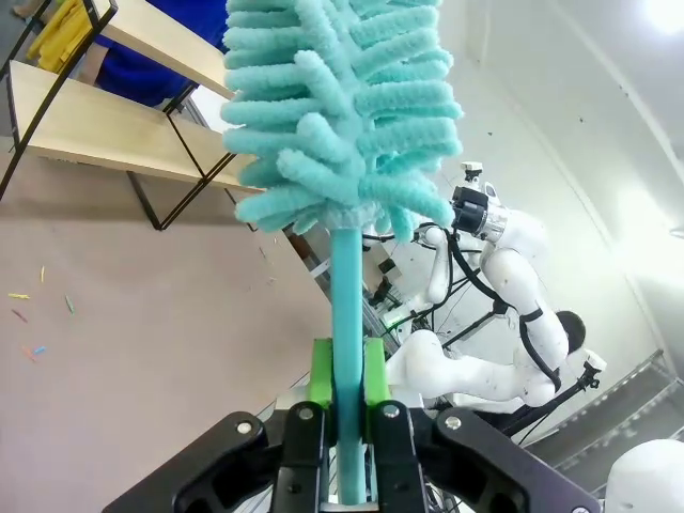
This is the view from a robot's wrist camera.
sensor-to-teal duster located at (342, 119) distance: 0.1 metres
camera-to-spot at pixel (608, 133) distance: 2.1 metres
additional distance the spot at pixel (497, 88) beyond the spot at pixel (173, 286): 2.5 metres
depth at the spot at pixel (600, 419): 2.8 metres
